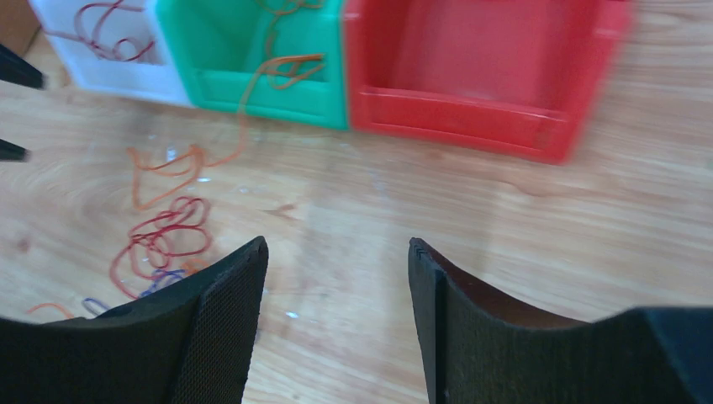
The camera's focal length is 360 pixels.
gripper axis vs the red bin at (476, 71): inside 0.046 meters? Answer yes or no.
No.
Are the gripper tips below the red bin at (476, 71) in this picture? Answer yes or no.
Yes.
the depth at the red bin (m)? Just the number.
0.231
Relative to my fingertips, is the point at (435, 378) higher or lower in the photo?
Lower.
